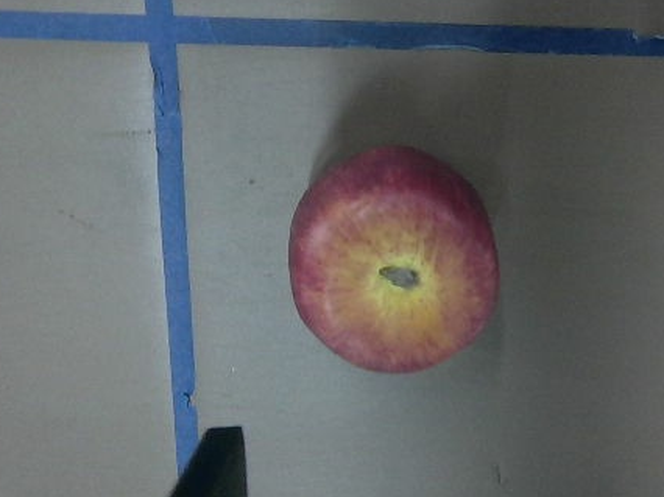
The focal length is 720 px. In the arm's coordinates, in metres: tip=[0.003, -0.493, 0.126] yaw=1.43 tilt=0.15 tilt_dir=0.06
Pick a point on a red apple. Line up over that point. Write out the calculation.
Red apple: at (392, 239)
Where the gripper would land: (437, 297)
Offset right in the image ~ -0.014 m
Offset up in the image ~ 0.020 m
Image right, in the arm's axes = (cos(yaw), sin(yaw)) = (cos(1.43), sin(1.43)) = (0.140, 0.990)
Image up, in the arm's axes = (-sin(yaw), cos(yaw)) = (-0.990, 0.140)
Move = offset right * image right + offset up * image up = -0.014 * (0.140, 0.990) + 0.020 * (-0.990, 0.140) = (-0.022, -0.011) m
Target = tip + move = (0.003, -0.493) + (-0.022, -0.011) = (-0.019, -0.504) m
Length of the move = sqrt((-0.022)**2 + (-0.011)**2) = 0.025 m
Lined up before the move (within 0.02 m)? 0.025 >= 0.02, so no
